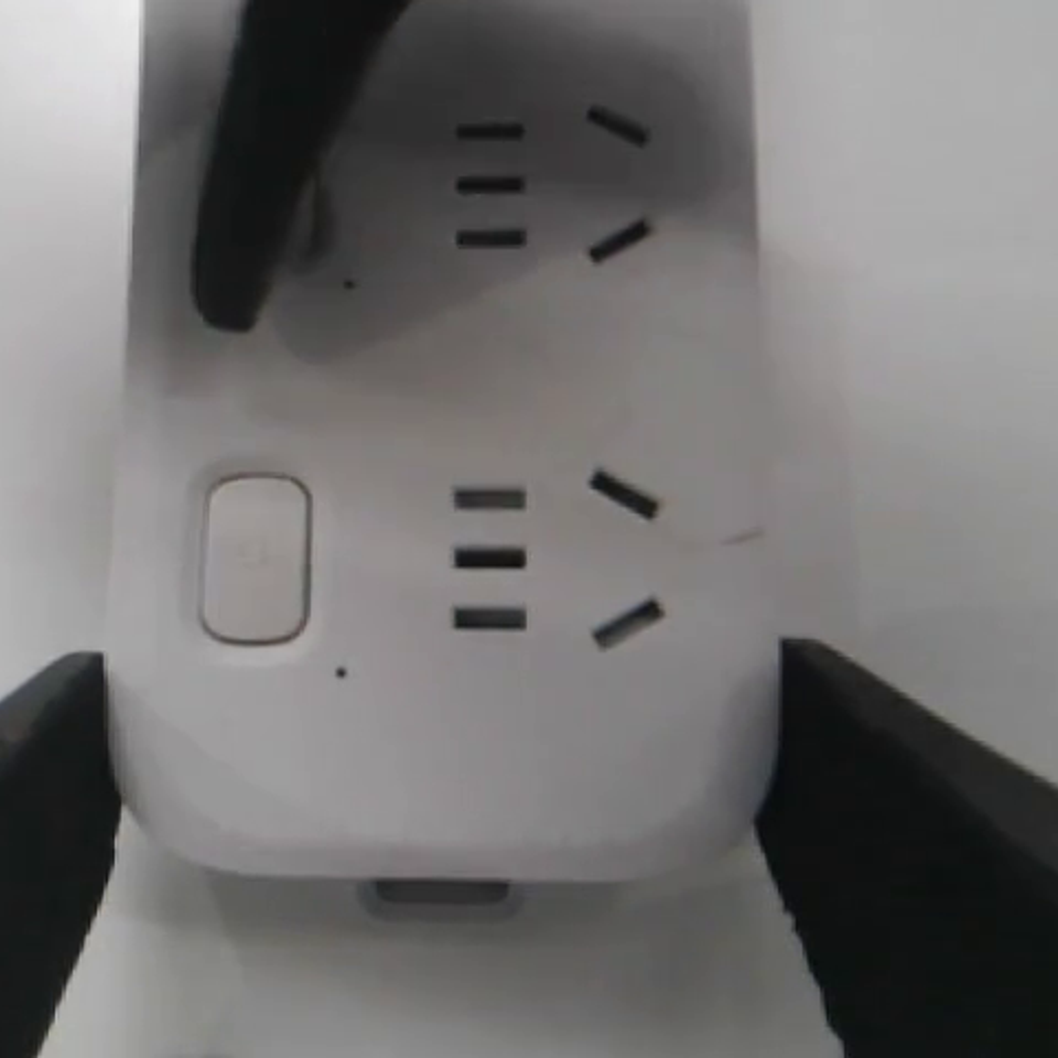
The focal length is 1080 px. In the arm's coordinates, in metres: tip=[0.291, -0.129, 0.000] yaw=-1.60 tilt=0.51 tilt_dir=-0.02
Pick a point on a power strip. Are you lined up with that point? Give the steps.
Power strip: at (433, 763)
Going straight down, the gripper lands at: (442, 769)
Offset right in the picture ≈ -0.001 m
Offset up in the picture ≈ 0.002 m
Picture right, in the arm's axes = (cos(yaw), sin(yaw)) = (cos(-1.60), sin(-1.60)) = (-0.029, -1.000)
Picture up, in the arm's axes = (-sin(yaw), cos(yaw)) = (1.000, -0.029)
Move = offset right × picture right + offset up × picture up = -0.001 × (-0.029, -1.000) + 0.002 × (1.000, -0.029) = (0.002, 0.001) m
Goal = tip + move = (0.291, -0.129) + (0.002, 0.001) = (0.293, -0.128) m
Length of the move = √(0.002² + 0.001²) = 0.002 m
Lined up (within 0.02 m)? 0.002 < 0.02, so yes
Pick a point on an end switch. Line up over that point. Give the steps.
End switch: at (256, 558)
Going straight down, the gripper lands at: (442, 769)
Offset right in the picture ≈ -0.020 m
Offset up in the picture ≈ 0.022 m
Picture right, in the arm's axes = (cos(yaw), sin(yaw)) = (cos(-1.60), sin(-1.60)) = (-0.029, -1.000)
Picture up, in the arm's axes = (-sin(yaw), cos(yaw)) = (1.000, -0.029)
Move = offset right × picture right + offset up × picture up = -0.020 × (-0.029, -1.000) + 0.022 × (1.000, -0.029) = (0.023, 0.019) m
Goal = tip + move = (0.291, -0.129) + (0.023, 0.019) = (0.314, -0.110) m
Length of the move = √(0.023² + 0.019²) = 0.030 m
Lined up before the move (within 0.02 m)? 0.030 ≥ 0.02, so no
